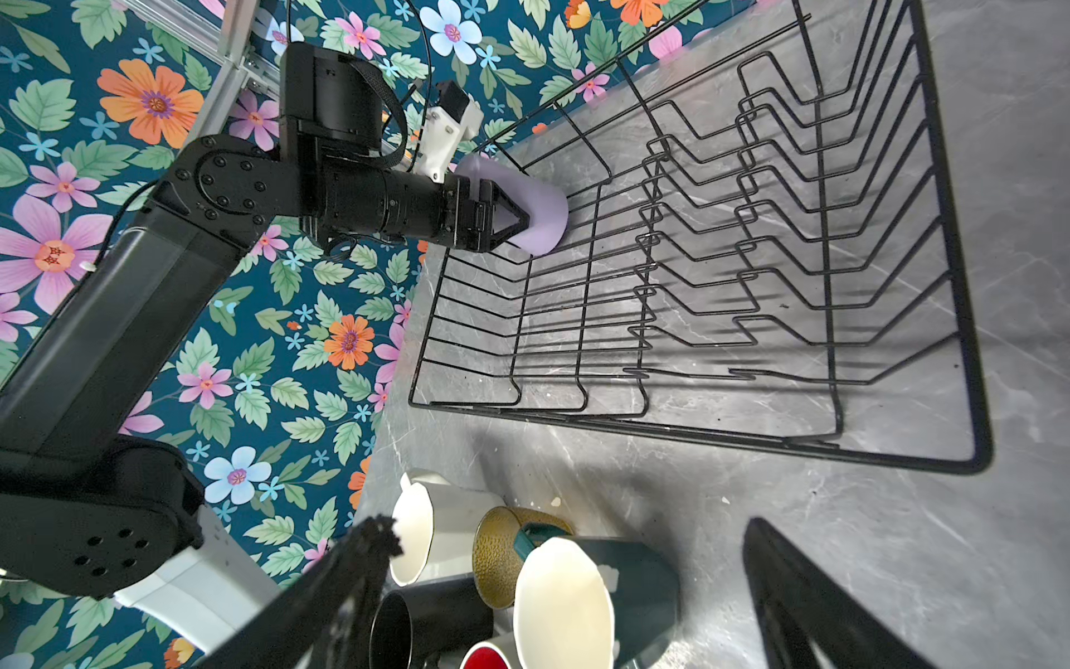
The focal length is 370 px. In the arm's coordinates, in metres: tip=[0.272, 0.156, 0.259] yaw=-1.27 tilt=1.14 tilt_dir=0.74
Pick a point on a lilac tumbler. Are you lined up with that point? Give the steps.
Lilac tumbler: pixel (541, 204)
Where the gripper would land if lowered vertically: (801, 536)
Offset right in the image ≈ -0.170 m
Offset up in the image ≈ 0.340 m
Image right, in the arm's axes = (cos(yaw), sin(yaw)) = (cos(-1.27), sin(-1.27)) = (0.296, -0.955)
Image up, in the arm's axes = (-sin(yaw), cos(yaw)) = (0.955, 0.296)
Move = offset right × image right + offset up × image up = -0.170 × (0.296, -0.955) + 0.340 × (0.955, 0.296) = (0.274, 0.263) m
New position = tip + move = (0.272, 0.156) + (0.274, 0.263) = (0.546, 0.419) m
Distance to move = √(0.274² + 0.263²) = 0.380 m
Lined up (within 0.02 m)? 0.380 ≥ 0.02, so no
